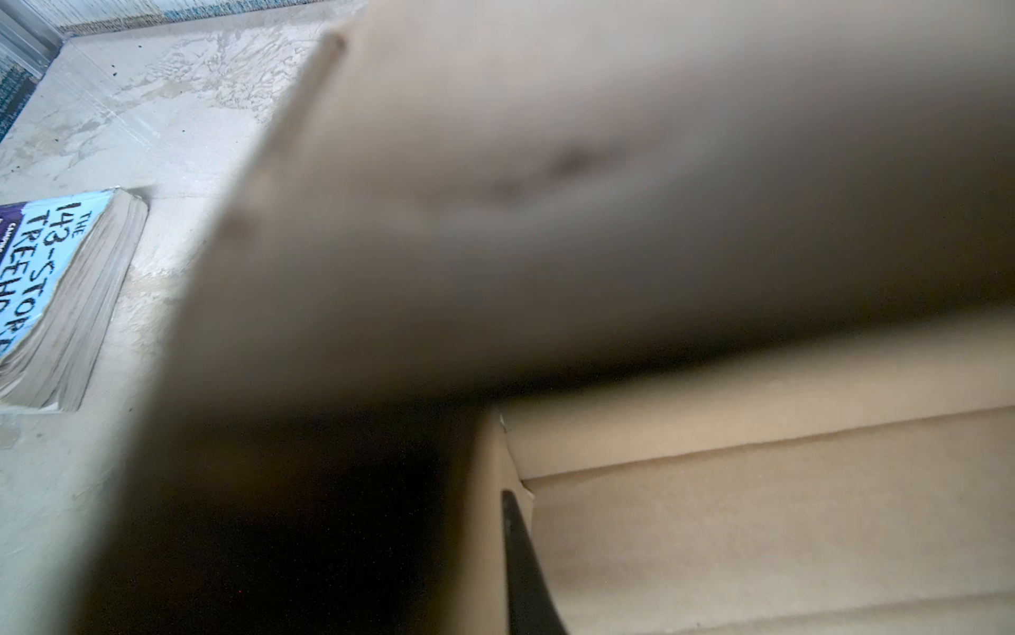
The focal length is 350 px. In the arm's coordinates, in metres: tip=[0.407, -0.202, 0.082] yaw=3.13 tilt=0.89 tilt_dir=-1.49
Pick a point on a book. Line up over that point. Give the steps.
Book: at (68, 239)
Where the gripper would land: (501, 498)
Gap right in the image ~ -0.255 m
Gap up in the image ~ 0.132 m
Image right, in the arm's axes = (cos(yaw), sin(yaw)) = (cos(3.13), sin(3.13)) = (-1.000, 0.012)
Image up, in the arm's axes = (-sin(yaw), cos(yaw)) = (-0.012, -1.000)
Move = gap right * image right + gap up * image up = -0.255 * (-1.000, 0.012) + 0.132 * (-0.012, -1.000) = (0.253, -0.135) m
Goal = tip + move = (0.407, -0.202) + (0.253, -0.135) = (0.660, -0.337) m
Length of the move = sqrt(0.253**2 + (-0.135)**2) = 0.287 m
Already lined up (within 0.02 m)? 0.287 >= 0.02, so no
